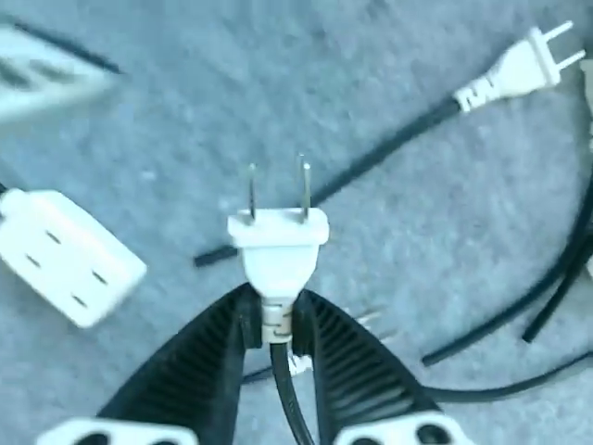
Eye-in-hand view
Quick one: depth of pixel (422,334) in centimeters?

18.6

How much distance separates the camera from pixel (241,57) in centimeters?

16.6

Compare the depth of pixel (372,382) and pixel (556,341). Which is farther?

pixel (556,341)

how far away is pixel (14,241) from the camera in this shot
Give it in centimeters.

15.3

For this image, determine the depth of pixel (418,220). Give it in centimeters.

17.9

